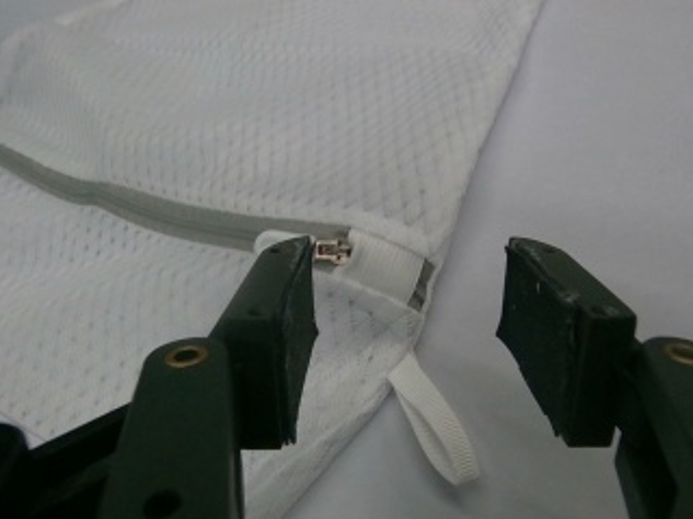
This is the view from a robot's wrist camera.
Quick one: depth of the point at (527, 483)? Tell me briefly.
I'd estimate 11.3 cm.
Kindly provide the distance between the point at (280, 379) and the point at (410, 22). Tell me briefly.
That's roughly 22.1 cm.
Please compute the straight-line distance between the point at (527, 483) and the point at (42, 491). Tell me briefly.
~10.0 cm
Guess how far the point at (410, 22) is from the lens. Tell me briefly.
Maybe 23.9 cm.
